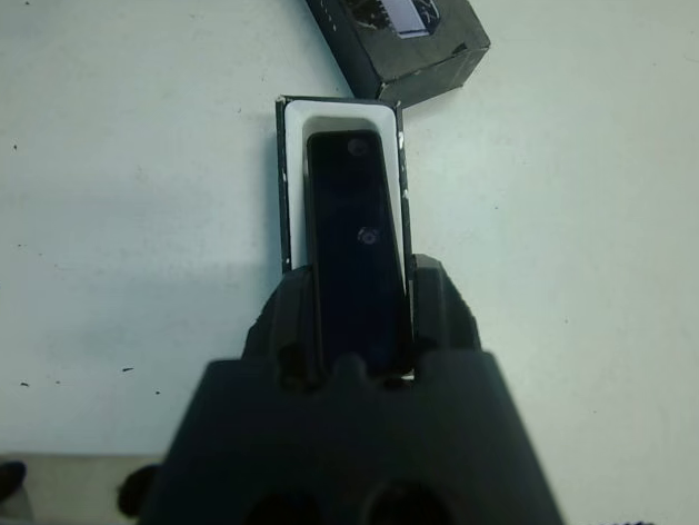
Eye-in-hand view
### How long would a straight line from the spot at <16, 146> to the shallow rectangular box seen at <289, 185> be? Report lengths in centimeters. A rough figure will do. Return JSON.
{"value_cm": 11}

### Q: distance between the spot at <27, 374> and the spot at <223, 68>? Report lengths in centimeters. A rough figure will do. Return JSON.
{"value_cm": 14}

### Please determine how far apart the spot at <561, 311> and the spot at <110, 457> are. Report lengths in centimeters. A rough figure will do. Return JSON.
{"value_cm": 20}

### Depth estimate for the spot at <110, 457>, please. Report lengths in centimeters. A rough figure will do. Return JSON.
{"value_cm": 12}

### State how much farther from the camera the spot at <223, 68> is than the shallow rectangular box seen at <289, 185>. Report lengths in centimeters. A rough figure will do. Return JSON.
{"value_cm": 3}

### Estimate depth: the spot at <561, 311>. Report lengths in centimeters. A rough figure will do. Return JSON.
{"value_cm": 15}

